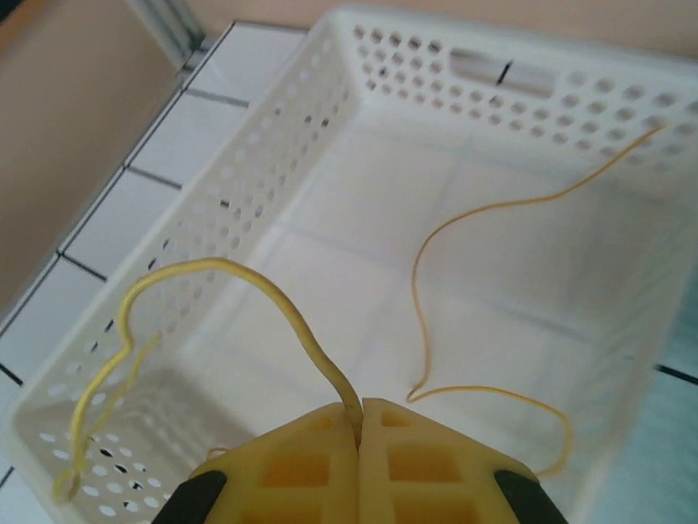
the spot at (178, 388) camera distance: 29.6cm
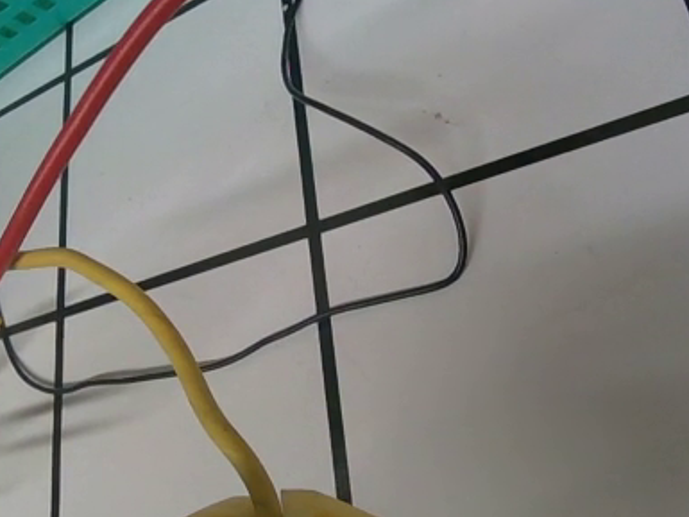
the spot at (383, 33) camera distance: 20.4cm
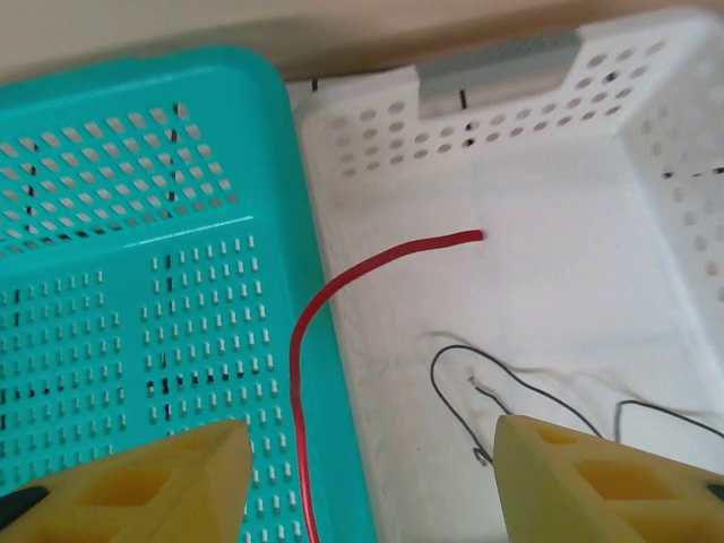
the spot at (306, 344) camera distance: 16.0cm
